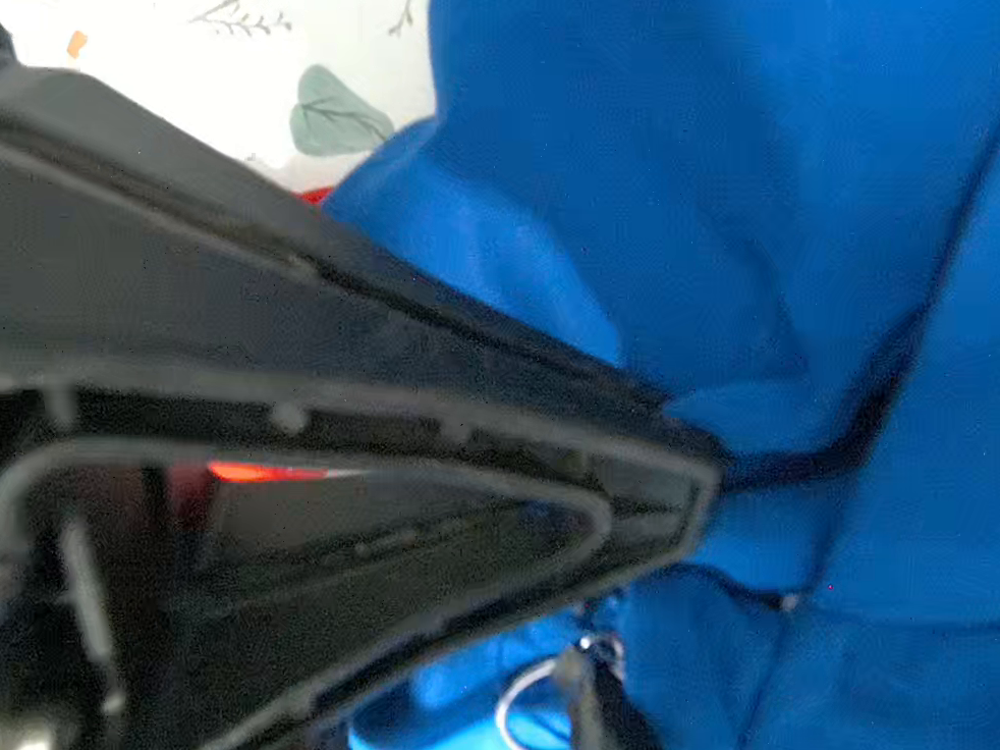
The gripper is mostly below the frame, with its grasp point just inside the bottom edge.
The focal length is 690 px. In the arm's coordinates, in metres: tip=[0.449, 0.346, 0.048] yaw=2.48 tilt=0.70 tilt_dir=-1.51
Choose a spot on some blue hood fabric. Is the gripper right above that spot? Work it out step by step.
Blue hood fabric: at (958, 45)
Where the gripper would land: (565, 626)
Offset right in the image ~ 0.057 m
Offset up in the image ~ 0.080 m
Image right, in the arm's axes = (cos(yaw), sin(yaw)) = (cos(2.48), sin(2.48)) = (-0.789, 0.614)
Image up, in the arm's axes = (-sin(yaw), cos(yaw)) = (-0.614, -0.789)
Move = offset right * image right + offset up * image up = 0.057 * (-0.789, 0.614) + 0.080 * (-0.614, -0.789) = (-0.094, -0.028) m
Goal = tip + move = (0.449, 0.346) + (-0.094, -0.028) = (0.355, 0.318) m
Length of the move = sqrt((-0.094)**2 + (-0.028)**2) = 0.098 m
Lined up (within 0.02 m)? 0.098 >= 0.02, so no
